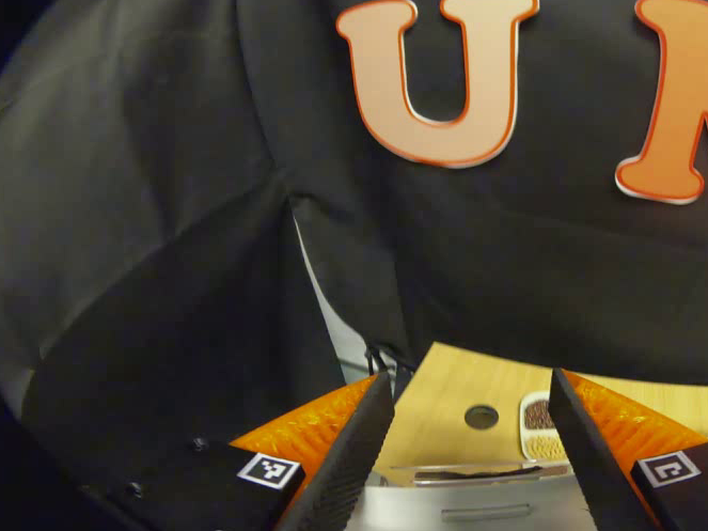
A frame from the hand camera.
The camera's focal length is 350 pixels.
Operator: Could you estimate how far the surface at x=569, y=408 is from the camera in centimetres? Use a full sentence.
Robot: In camera coordinates, the surface at x=569, y=408 has a depth of 9.9 cm.
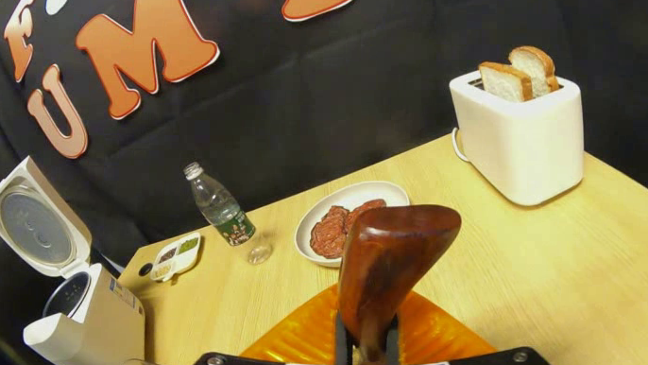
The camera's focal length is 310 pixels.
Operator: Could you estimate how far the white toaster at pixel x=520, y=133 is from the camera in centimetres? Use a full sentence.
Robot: In camera coordinates, the white toaster at pixel x=520, y=133 has a depth of 26.1 cm.
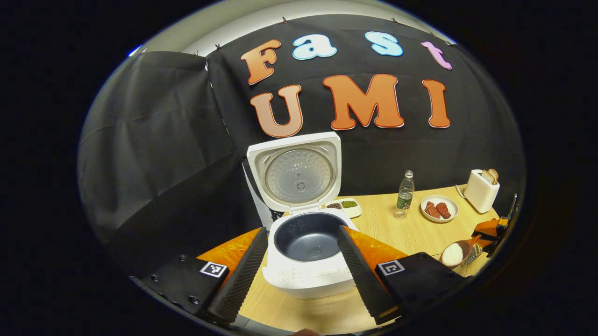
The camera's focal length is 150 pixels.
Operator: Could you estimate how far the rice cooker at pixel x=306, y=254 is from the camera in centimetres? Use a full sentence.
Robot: In camera coordinates, the rice cooker at pixel x=306, y=254 has a depth of 40.2 cm.
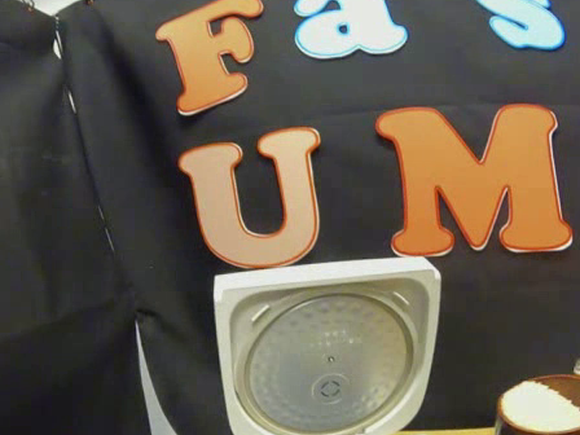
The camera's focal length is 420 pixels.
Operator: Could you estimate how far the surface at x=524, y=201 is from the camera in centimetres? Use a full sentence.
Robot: In camera coordinates, the surface at x=524, y=201 has a depth of 66.9 cm.
